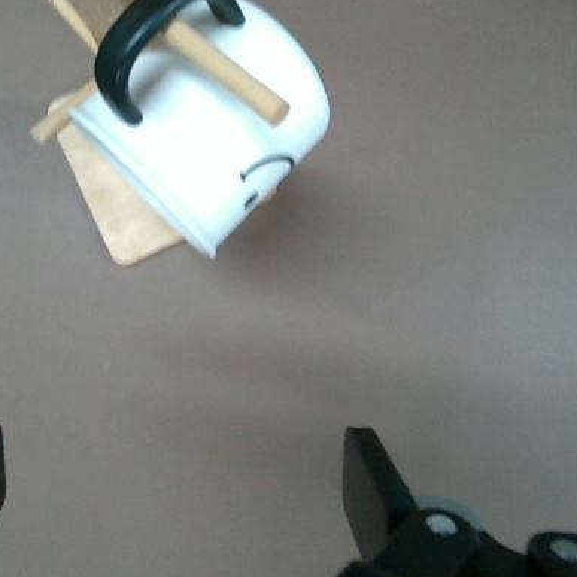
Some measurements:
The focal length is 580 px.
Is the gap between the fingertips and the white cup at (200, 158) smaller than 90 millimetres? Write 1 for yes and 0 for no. 0
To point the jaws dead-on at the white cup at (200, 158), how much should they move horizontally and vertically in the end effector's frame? 6 millimetres right / 89 millimetres up
